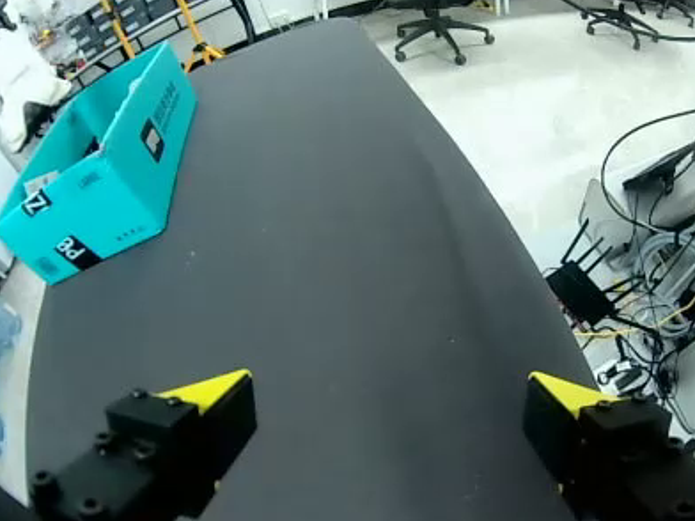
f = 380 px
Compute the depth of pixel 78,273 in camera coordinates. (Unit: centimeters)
49.1 centimeters
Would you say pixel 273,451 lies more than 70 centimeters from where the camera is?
no
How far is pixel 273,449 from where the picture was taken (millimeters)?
285 millimeters
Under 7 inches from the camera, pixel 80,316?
no
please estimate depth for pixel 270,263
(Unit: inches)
15.7 inches
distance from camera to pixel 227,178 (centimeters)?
51.0 centimeters
